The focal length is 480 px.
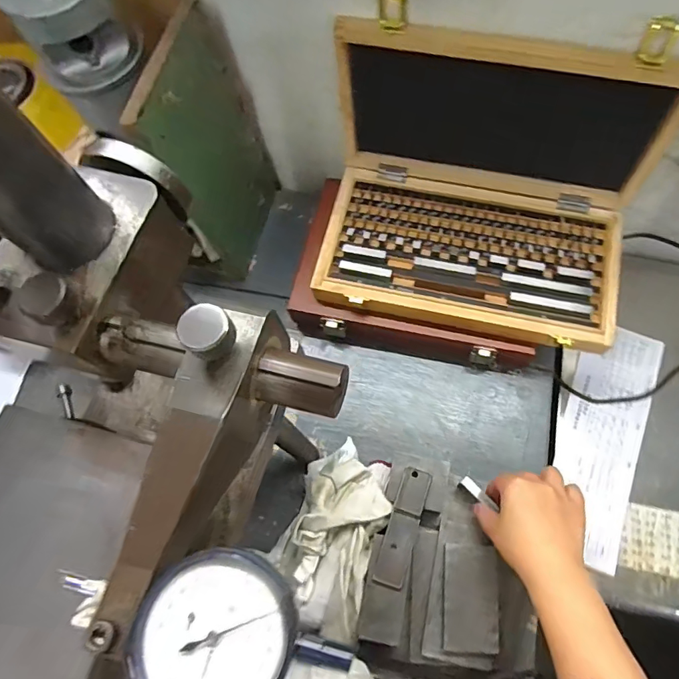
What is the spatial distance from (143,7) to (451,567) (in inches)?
23.07

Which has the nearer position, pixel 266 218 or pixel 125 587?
pixel 125 587

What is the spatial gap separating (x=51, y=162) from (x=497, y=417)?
498mm

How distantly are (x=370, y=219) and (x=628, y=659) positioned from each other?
476 mm

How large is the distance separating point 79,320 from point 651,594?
2.042 ft

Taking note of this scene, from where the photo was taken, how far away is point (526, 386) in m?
0.56

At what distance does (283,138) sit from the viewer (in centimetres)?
63.1

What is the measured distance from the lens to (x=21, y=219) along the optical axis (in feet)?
0.68

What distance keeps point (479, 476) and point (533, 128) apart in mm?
444

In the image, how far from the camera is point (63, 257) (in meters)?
0.22

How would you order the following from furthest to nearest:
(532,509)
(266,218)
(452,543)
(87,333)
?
1. (266,218)
2. (452,543)
3. (532,509)
4. (87,333)

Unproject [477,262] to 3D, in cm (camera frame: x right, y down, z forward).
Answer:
(16.1, -8.9, 53.3)

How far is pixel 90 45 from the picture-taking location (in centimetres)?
41.5

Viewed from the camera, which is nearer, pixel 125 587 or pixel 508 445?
pixel 125 587

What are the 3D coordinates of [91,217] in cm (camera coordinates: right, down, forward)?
(-11.0, -5.5, 22.7)

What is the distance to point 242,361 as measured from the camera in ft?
0.66

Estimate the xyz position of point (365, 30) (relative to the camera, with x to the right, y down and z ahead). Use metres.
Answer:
(0.027, -0.295, 0.449)

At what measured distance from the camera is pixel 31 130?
195mm

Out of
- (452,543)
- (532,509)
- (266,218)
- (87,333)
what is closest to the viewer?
(87,333)

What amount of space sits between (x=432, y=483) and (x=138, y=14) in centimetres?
50.9

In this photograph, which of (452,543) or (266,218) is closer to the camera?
(452,543)

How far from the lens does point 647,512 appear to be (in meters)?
0.54

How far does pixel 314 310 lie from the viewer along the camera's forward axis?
58.0 cm
